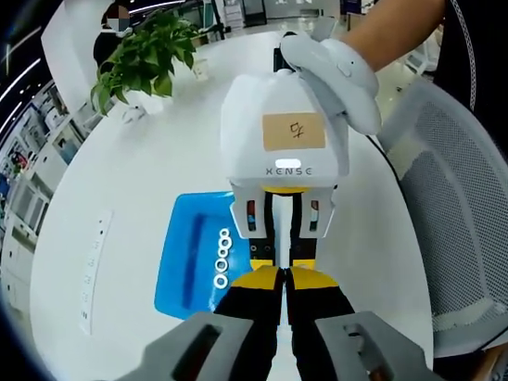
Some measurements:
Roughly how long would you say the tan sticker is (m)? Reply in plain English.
I'd put the tan sticker at 0.025 metres.
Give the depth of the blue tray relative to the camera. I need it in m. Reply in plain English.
Somewhere near 0.211 metres.
